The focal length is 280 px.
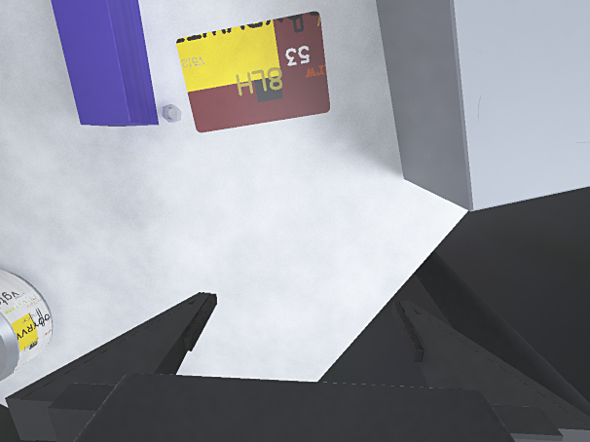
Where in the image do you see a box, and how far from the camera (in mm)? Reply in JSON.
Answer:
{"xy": [499, 88], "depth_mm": 86}

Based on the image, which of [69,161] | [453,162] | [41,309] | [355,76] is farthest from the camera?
[41,309]

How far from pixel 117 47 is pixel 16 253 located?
18.3cm

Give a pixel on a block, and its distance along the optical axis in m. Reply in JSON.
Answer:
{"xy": [105, 54], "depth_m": 0.144}

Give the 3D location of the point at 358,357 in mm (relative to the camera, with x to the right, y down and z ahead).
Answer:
(251, 535, 1088)

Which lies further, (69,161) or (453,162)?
(69,161)

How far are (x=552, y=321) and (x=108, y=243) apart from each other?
4.420ft

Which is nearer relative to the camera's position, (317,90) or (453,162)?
(453,162)

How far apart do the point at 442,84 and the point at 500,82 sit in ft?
0.06

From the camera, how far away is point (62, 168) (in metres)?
0.20

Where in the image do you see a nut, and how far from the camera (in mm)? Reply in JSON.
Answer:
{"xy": [166, 115], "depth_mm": 176}

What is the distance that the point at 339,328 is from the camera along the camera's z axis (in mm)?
213

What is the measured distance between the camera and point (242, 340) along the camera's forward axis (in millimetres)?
223

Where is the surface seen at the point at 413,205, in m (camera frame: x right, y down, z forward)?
(0.078, -0.010, 0.181)

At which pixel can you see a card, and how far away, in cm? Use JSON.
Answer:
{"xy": [256, 72], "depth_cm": 16.6}

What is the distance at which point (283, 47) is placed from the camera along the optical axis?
0.528ft

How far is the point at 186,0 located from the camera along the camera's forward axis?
0.523ft

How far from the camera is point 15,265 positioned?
22.1cm

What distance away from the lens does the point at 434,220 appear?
7.20 inches

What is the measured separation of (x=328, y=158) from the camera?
0.18 meters

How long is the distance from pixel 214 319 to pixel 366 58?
209 millimetres
